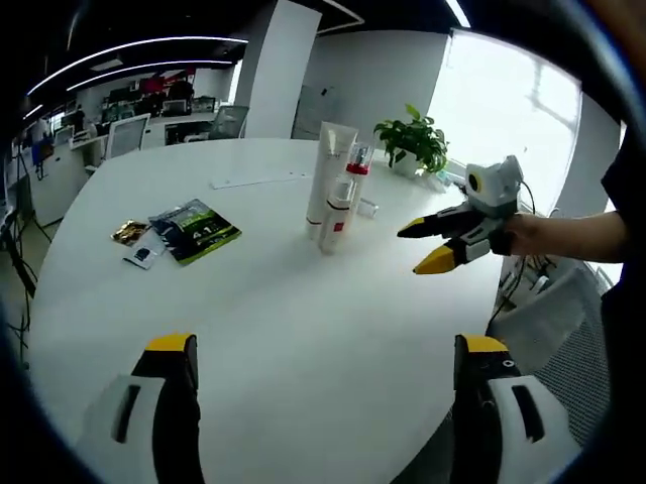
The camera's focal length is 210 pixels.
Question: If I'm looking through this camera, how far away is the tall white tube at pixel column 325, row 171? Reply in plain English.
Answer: Looks like 28.9 centimetres.

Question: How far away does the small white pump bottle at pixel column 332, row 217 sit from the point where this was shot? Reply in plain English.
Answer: Close to 29.6 centimetres.

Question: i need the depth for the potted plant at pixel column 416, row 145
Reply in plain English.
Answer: The camera is 86.5 centimetres from the potted plant at pixel column 416, row 145.

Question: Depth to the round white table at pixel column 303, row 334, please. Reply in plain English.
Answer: 21.0 centimetres.

